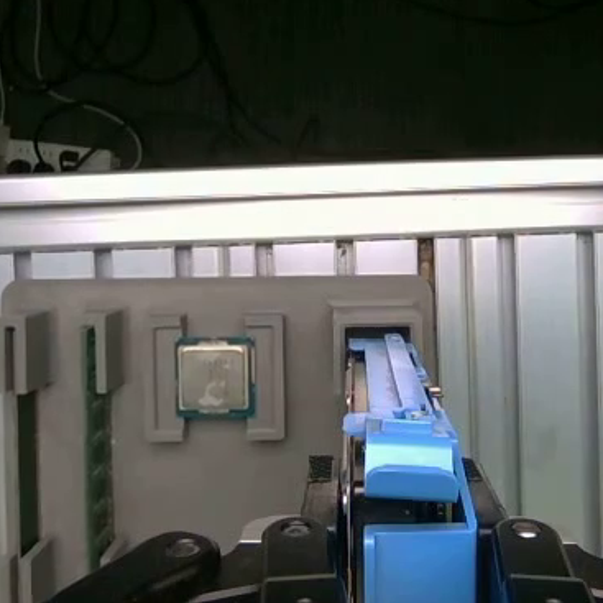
Would a 2 cm slot accommodate the processor widthwise? True or false?

false

Compare the depth of the processor and the disk. Which is farther?

the processor

